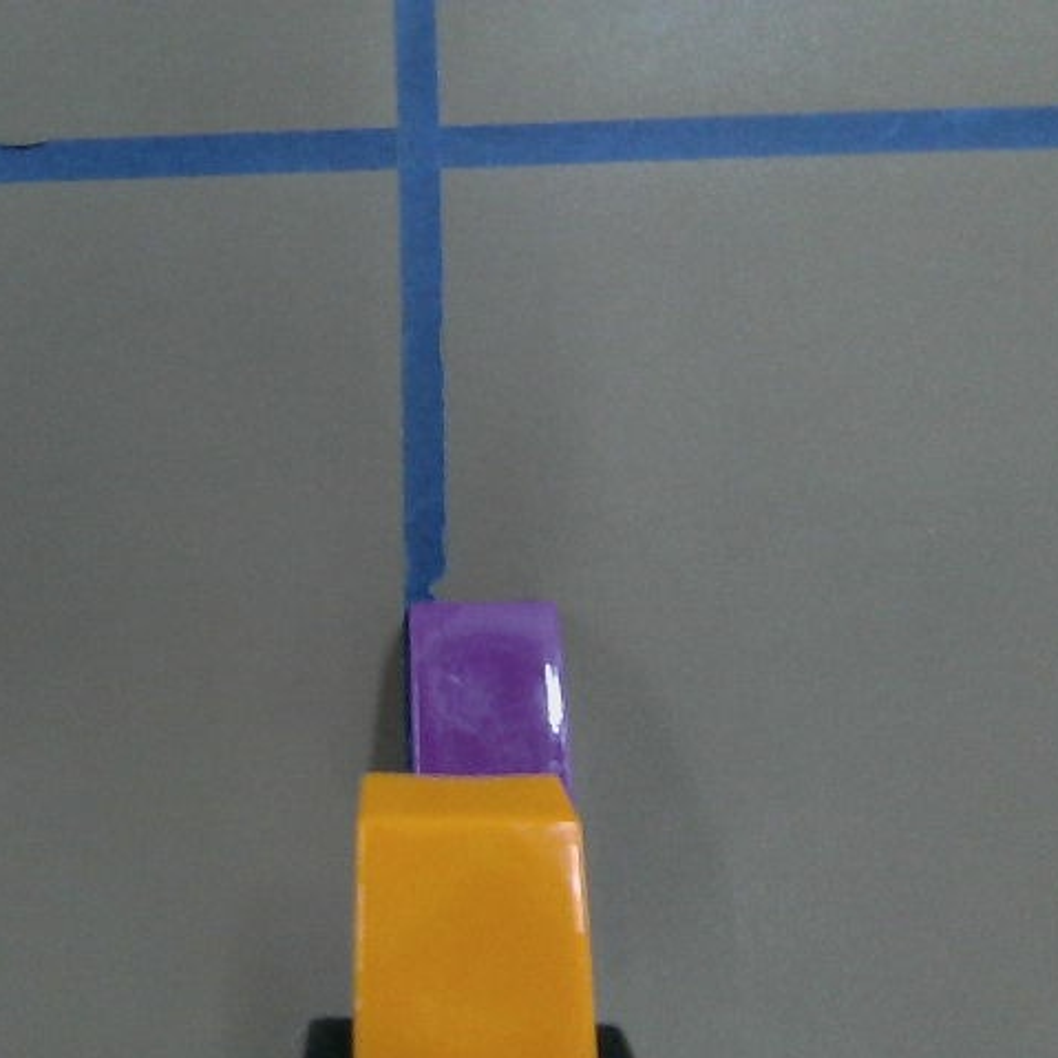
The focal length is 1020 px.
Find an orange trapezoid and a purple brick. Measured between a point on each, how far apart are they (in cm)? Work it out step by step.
Orange trapezoid: pixel (467, 911), depth ≈ 13.8 cm
Purple brick: pixel (487, 685), depth ≈ 20.5 cm
Difference across the image ≈ 2.2 cm
Depth difference = 20.5 - 13.8 = 6.7 cm
Distance = √(difference across the image² + depth difference²) = √(2.2² + 6.7²) = 7.1 cm
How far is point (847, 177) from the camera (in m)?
0.234
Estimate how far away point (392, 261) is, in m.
0.237
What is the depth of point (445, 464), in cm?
23.5
